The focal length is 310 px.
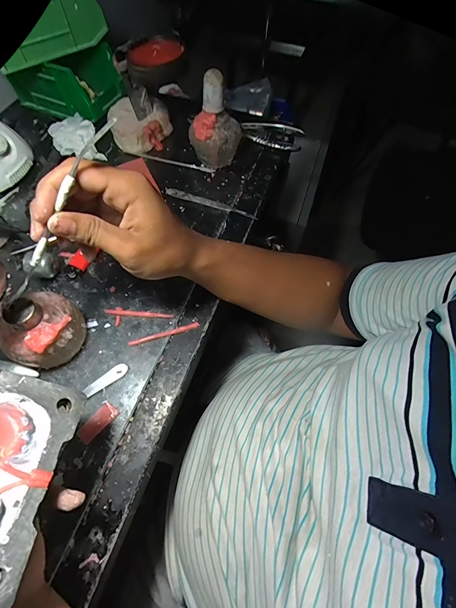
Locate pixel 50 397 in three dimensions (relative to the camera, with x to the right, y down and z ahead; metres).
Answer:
(-0.135, 0.071, 0.233)

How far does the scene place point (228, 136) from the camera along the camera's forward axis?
1.399 ft

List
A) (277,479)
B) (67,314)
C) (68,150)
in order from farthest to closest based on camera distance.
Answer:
(68,150) > (67,314) > (277,479)

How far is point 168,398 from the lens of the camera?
317 mm

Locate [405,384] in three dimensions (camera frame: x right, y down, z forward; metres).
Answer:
(0.135, 0.061, 0.233)

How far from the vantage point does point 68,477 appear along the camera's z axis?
11.01 inches

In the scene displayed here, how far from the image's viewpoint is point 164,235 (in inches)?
10.22

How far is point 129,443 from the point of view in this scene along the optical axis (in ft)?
0.975

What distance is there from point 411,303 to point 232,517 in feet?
0.894

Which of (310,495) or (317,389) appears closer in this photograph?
(310,495)

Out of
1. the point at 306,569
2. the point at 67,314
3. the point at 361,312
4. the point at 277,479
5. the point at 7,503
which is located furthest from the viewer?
the point at 361,312

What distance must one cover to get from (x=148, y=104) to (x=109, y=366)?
1.277ft

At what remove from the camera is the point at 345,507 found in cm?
22.5

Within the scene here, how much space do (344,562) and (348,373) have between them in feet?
0.464

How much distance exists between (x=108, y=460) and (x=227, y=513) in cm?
12.5

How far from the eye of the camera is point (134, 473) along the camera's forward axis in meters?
0.286

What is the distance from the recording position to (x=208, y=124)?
0.413 m

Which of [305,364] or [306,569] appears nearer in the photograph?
[306,569]

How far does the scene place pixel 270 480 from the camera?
278 millimetres

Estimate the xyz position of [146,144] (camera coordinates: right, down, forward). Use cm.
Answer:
(-12.5, -24.5, 47.2)

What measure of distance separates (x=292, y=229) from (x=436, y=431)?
0.502m

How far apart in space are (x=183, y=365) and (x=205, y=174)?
295 mm

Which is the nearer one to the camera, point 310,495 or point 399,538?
point 399,538
